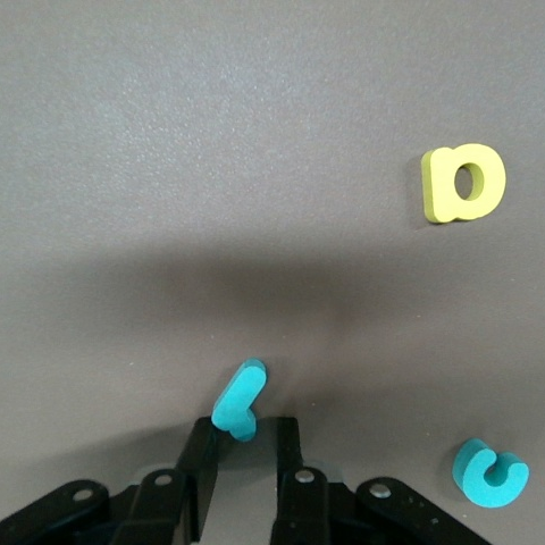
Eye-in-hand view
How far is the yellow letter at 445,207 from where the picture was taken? 144 millimetres
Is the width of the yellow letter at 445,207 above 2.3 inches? No
